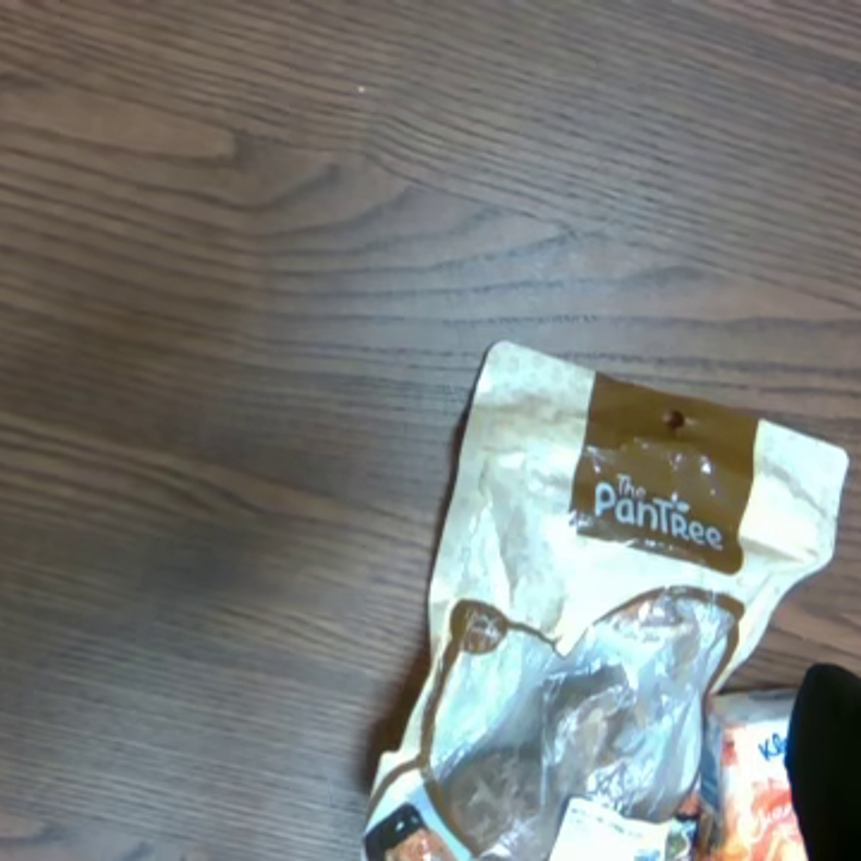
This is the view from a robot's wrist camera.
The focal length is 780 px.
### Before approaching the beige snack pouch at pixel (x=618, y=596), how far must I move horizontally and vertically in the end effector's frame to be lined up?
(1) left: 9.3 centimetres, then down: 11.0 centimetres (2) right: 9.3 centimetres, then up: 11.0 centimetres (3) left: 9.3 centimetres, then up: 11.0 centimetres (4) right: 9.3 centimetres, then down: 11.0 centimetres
(4) right: 9.3 centimetres, then down: 11.0 centimetres

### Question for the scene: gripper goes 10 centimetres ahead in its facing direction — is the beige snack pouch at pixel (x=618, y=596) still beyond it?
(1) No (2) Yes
(2) Yes

